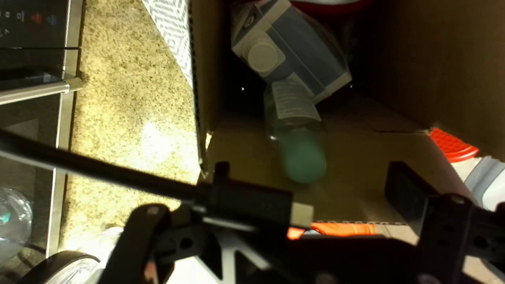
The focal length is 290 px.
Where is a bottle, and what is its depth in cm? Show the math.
Position in the image: (295, 127)
Edges: (274, 140), (321, 118)
Size in the image = √((321 - 274)² + (140 - 118)²) = 52 px
Physical size ≈ 3.4 cm
Depth = focal length · physical size / size in the image = 290 · 3.4 / 52 = 19.0 cm
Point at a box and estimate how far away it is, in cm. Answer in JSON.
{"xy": [428, 84], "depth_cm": 21.6}
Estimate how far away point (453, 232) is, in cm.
9.0
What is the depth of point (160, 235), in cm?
10.2
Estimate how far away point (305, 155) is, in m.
0.160
